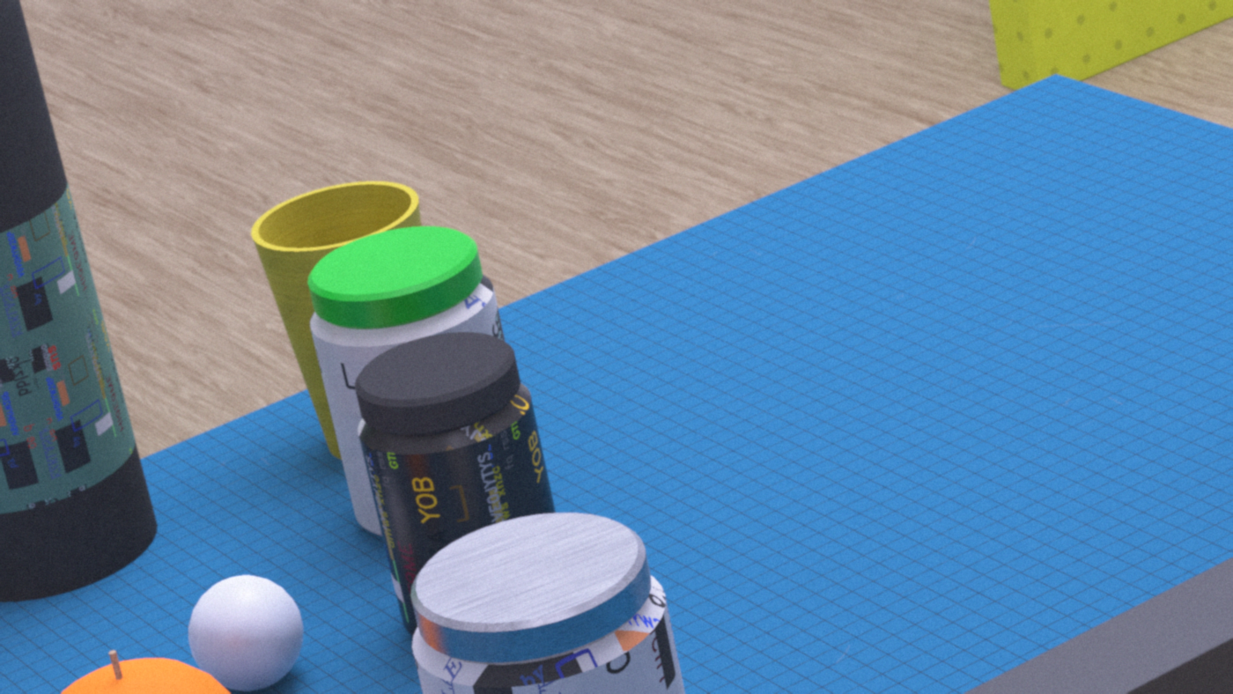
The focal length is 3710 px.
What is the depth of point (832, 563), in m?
1.40
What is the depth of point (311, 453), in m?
1.57
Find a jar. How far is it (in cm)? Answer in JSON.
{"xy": [544, 612], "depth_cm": 114.6}
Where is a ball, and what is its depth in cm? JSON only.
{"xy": [246, 632], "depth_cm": 136.5}
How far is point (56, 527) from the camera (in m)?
1.48
